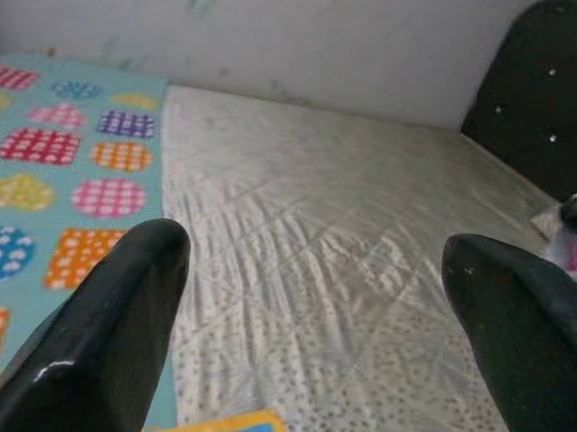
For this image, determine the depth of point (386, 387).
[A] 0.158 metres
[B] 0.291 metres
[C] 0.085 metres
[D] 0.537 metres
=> D
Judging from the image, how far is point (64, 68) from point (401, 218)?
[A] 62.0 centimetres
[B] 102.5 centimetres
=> B
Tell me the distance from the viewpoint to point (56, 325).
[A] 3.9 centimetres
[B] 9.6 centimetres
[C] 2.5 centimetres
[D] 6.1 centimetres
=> D
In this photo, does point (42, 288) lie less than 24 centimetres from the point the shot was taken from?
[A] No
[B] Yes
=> A
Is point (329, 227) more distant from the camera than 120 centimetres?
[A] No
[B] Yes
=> A
